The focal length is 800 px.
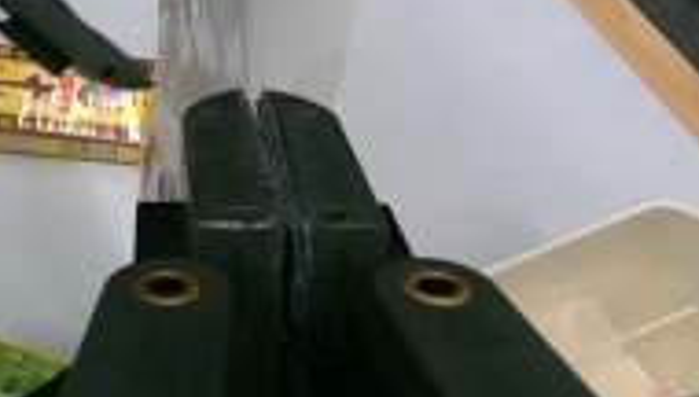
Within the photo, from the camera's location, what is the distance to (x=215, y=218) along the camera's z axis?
7.9cm

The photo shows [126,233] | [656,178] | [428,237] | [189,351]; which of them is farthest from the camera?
[656,178]

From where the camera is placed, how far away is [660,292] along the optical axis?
1.346 ft

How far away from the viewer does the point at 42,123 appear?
16.01 inches

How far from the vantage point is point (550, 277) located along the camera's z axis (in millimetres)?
388

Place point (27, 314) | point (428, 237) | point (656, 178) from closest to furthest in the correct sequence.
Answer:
point (27, 314)
point (428, 237)
point (656, 178)

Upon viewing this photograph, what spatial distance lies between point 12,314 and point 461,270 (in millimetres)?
352

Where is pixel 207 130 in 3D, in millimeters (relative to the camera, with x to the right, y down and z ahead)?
(-17, -8, 98)

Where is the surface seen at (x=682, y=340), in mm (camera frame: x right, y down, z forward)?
(146, 62, 409)

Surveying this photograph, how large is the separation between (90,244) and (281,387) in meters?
0.34

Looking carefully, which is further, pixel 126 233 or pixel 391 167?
pixel 391 167

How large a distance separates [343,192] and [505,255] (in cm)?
38.2

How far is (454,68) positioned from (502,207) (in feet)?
0.32

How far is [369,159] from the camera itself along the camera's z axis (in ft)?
1.54

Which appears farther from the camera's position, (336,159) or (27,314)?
(27,314)

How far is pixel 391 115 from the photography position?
48.9 centimetres

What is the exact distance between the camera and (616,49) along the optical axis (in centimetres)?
57.1

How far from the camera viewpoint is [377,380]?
0.253 feet

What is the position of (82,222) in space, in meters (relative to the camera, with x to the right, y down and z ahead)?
(-0.141, 0.014, 0.410)

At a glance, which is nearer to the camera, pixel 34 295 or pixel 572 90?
pixel 34 295

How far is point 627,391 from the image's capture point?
43.1cm

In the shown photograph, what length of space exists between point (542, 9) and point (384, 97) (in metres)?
0.14

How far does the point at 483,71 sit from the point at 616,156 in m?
0.09
